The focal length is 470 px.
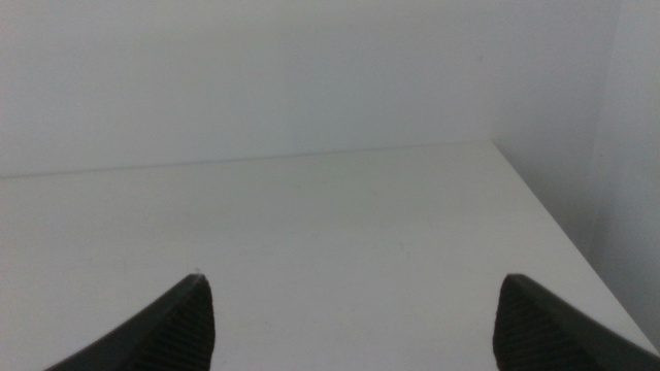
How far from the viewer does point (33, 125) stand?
63.5 centimetres

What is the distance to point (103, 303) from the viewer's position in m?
0.398

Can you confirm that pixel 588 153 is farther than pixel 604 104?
Yes

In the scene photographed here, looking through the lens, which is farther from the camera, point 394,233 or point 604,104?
point 604,104

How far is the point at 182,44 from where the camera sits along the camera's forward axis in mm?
584

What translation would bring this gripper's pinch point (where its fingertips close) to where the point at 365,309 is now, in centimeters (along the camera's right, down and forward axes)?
(2.2, 6.8, 25.4)

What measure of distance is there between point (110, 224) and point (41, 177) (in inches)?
8.06

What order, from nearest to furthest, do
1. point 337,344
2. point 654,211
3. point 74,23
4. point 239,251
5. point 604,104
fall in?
1. point 337,344
2. point 239,251
3. point 654,211
4. point 74,23
5. point 604,104

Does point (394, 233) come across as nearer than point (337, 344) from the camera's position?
No

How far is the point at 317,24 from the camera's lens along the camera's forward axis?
571mm

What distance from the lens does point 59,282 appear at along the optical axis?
42.6cm

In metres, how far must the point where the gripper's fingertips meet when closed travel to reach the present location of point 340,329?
0.249

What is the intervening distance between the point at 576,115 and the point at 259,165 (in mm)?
434

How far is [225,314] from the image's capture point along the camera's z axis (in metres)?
0.377

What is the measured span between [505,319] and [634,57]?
56.6cm

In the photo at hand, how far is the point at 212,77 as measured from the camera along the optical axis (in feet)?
1.985

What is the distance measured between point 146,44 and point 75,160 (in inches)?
8.14

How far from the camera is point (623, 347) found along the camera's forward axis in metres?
0.082

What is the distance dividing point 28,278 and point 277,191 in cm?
26.4

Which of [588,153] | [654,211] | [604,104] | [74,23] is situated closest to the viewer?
[654,211]

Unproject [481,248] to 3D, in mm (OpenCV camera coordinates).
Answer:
(141, 60, 436)

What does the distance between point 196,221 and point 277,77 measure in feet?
0.709

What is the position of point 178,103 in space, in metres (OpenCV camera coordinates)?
(-0.201, -0.108, 0.622)

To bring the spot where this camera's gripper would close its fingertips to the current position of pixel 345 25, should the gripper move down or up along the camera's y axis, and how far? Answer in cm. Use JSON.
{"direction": "up", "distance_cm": 22.6}

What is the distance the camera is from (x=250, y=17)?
0.567 m

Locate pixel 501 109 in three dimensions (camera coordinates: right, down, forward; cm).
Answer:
(23.0, -10.0, 62.7)

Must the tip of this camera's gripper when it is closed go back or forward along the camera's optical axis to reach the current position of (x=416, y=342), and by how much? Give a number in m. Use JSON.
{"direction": "forward", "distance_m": 0.222}
